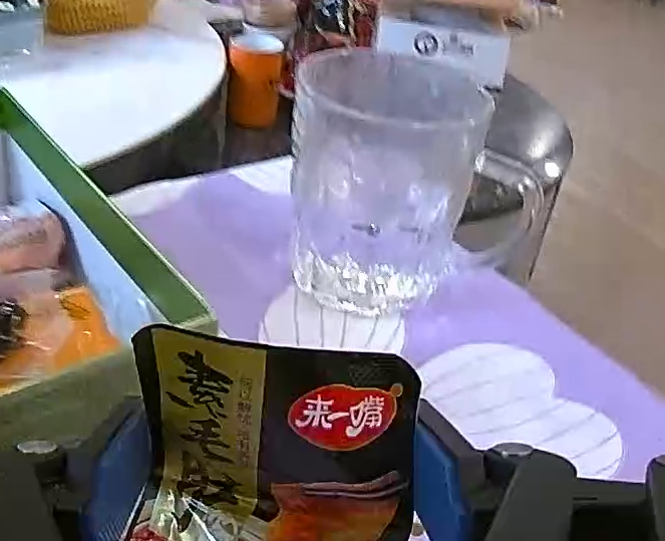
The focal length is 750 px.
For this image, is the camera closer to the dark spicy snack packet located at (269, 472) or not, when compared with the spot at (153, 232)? Yep.
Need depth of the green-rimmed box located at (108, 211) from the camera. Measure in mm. It's 276 millimeters away.
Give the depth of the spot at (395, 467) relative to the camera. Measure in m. It's roughly 0.131 meters from the lens.
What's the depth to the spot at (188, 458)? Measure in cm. It's roughly 13.4 centimeters from the lens.
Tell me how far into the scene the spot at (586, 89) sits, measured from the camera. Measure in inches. It's 96.5 inches away.
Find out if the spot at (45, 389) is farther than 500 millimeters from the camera Nope.
